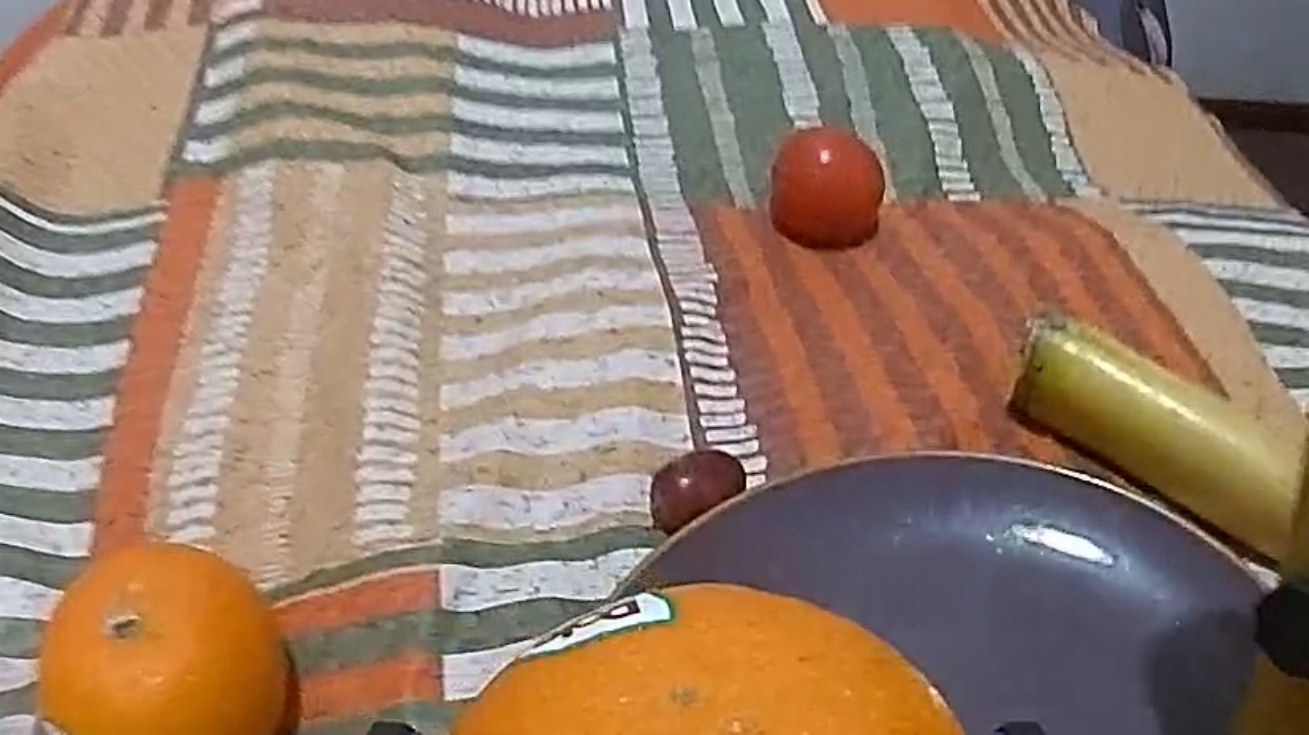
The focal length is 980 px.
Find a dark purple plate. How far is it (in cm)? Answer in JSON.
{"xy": [1025, 574], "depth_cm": 24.8}
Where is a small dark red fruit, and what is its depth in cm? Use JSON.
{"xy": [699, 487], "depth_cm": 25.7}
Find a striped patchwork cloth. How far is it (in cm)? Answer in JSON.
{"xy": [331, 291], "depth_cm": 31.3}
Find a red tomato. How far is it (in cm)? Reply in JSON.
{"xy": [824, 188], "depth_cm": 36.1}
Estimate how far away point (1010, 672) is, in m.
0.23
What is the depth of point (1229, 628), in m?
0.23
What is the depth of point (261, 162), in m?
0.35
